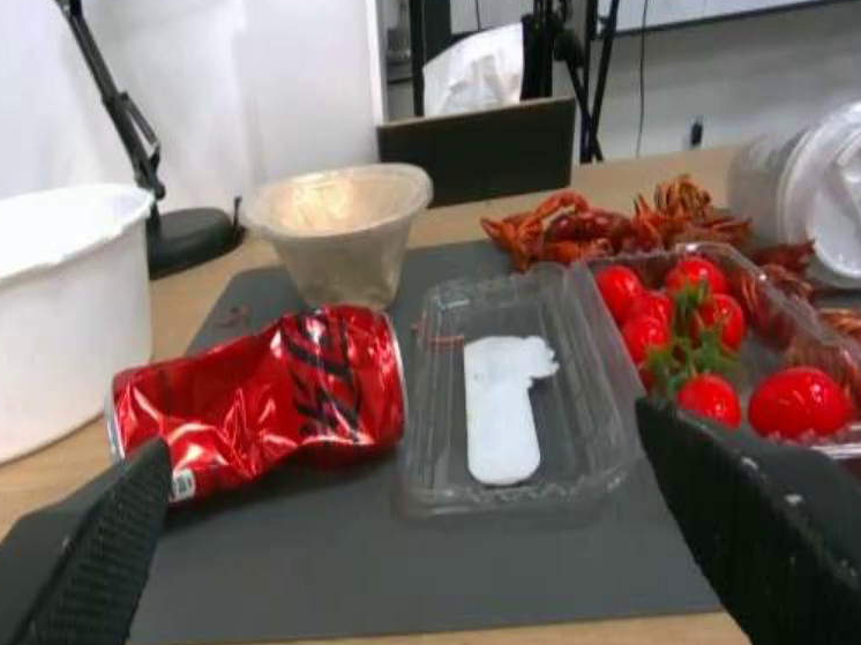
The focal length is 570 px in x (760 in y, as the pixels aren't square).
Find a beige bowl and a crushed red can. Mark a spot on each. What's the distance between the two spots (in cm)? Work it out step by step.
Beige bowl: at (354, 256), depth ≈ 38.0 cm
Crushed red can: at (305, 389), depth ≈ 27.1 cm
Gap across the image ≈ 7.1 cm
Depth gap = 38.0 - 27.1 = 10.9 cm
Total distance = √(gap across the image² + depth gap²) = √(7.1² + 10.9²) = 13.0 cm
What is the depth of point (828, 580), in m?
0.071
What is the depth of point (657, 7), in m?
2.237
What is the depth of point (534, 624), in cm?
20.2
